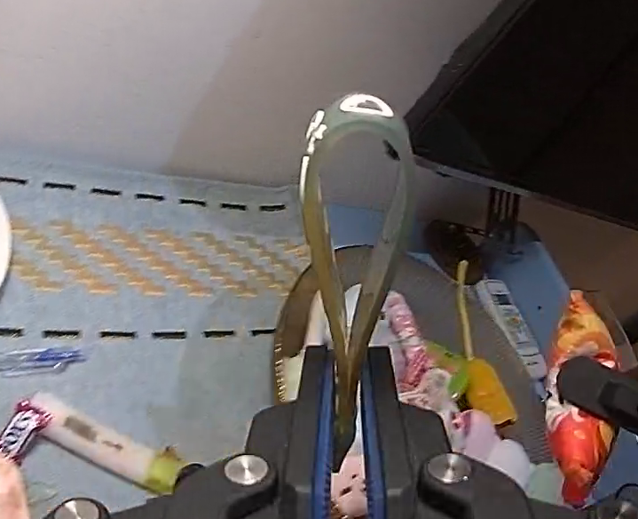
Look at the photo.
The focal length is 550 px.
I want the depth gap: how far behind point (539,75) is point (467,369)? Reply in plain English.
Behind point (539,75), at a greater camera distance, sits point (467,369), by 8 centimetres.
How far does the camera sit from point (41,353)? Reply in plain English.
The camera is separated from point (41,353) by 31 centimetres.
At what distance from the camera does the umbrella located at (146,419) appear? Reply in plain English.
I don't see any umbrella in this image.
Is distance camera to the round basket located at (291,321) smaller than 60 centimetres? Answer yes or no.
yes
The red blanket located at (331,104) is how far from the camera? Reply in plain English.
I can't find the red blanket in this picture.
